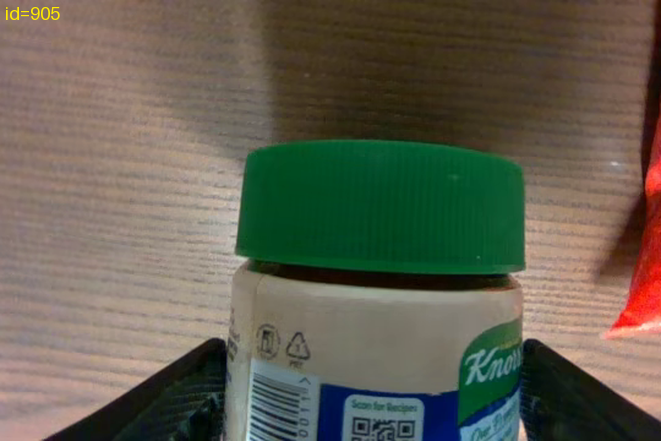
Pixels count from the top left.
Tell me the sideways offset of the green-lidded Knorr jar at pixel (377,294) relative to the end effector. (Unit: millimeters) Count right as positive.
3
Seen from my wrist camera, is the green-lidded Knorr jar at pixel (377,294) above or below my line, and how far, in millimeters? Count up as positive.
32
